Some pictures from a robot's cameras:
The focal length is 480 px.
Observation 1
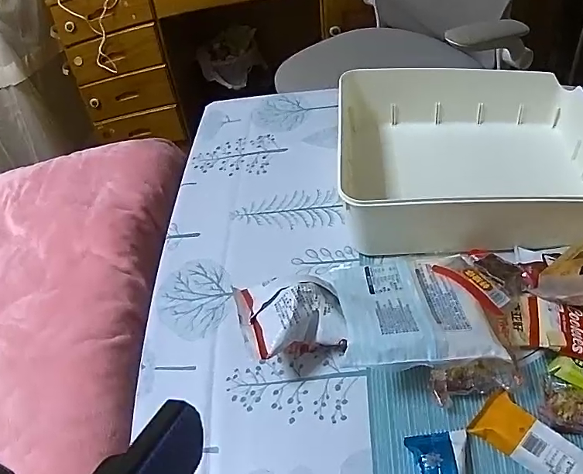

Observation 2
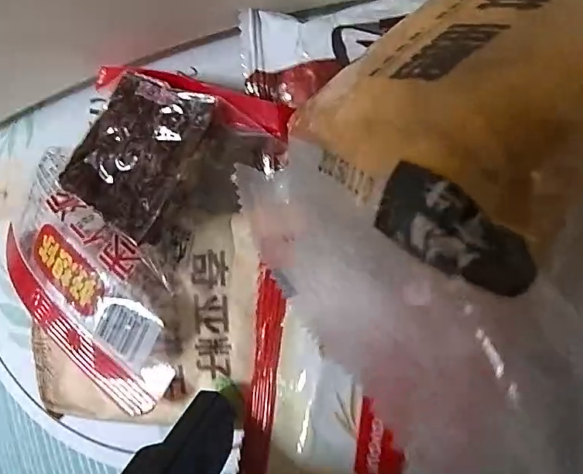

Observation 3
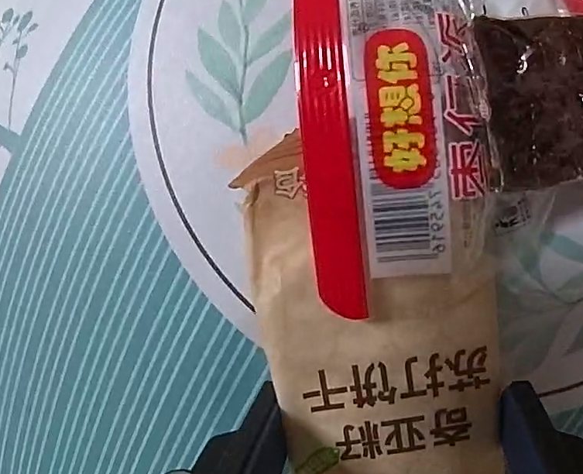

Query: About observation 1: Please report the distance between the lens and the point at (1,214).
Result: About 84.4 cm.
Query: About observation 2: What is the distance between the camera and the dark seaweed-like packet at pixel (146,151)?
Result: About 11.6 cm.
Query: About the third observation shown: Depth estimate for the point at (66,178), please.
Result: About 11.1 cm.
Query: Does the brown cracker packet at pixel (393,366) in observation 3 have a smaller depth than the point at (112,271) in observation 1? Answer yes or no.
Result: Yes.
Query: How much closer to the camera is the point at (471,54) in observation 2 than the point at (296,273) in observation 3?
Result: 3.0 cm.
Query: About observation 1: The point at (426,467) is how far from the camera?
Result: About 32.2 cm.
